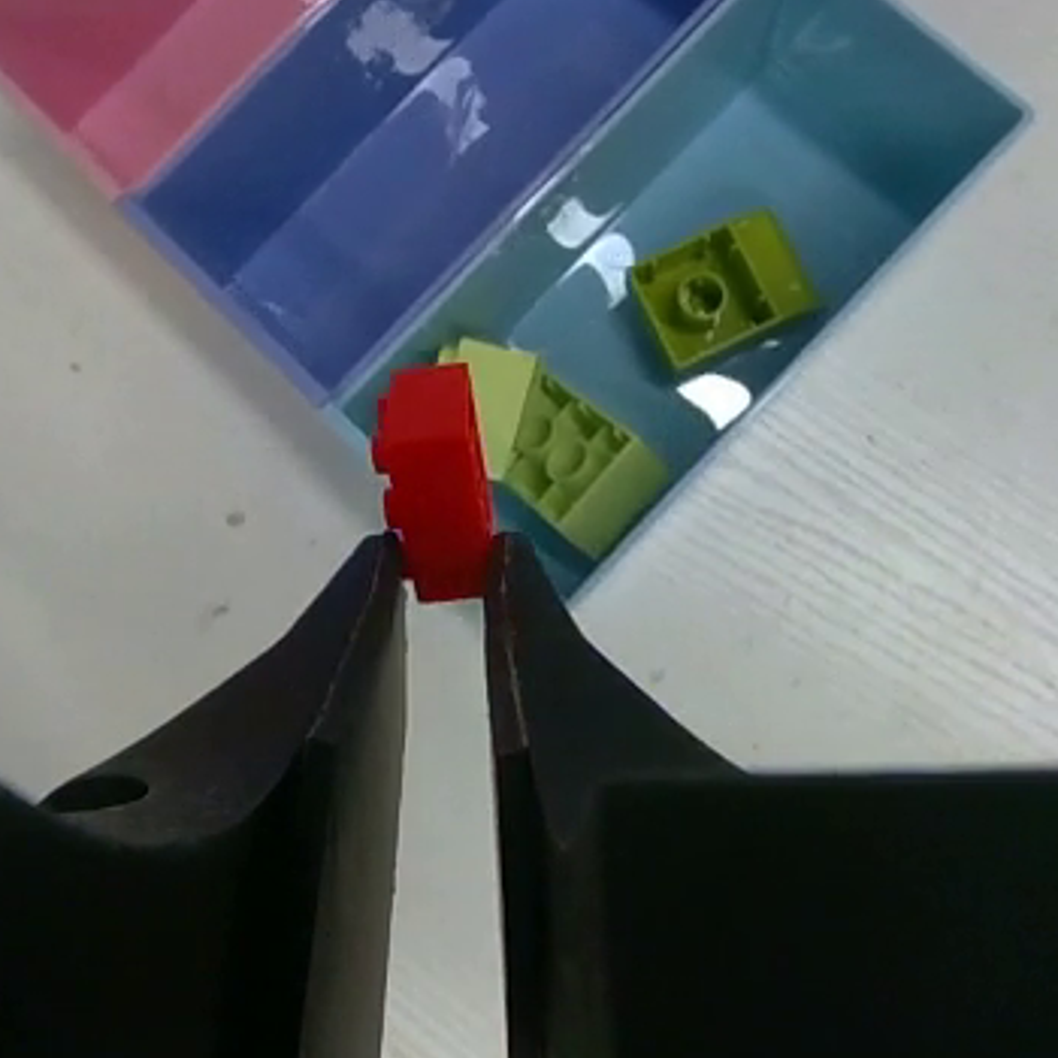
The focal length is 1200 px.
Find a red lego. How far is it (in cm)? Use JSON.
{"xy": [430, 427], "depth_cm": 13.5}
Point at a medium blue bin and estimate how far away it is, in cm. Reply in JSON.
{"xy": [811, 110], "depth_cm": 34.9}
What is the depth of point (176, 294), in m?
0.36
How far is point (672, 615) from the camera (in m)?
0.33
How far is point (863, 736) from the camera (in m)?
0.32
